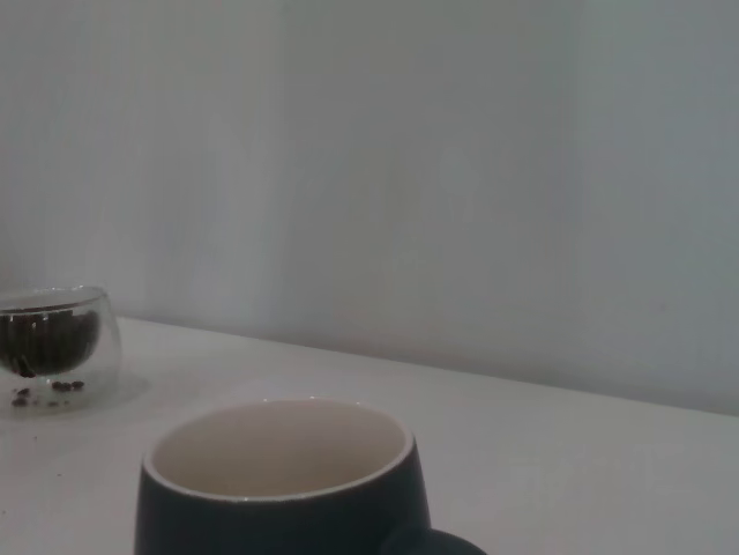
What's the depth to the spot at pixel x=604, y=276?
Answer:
about 496 mm
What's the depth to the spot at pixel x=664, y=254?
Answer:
about 475 mm
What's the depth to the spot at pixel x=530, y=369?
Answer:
about 533 mm
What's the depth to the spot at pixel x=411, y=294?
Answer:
about 571 mm
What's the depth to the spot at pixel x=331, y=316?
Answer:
about 613 mm
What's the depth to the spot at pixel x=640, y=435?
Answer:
about 417 mm
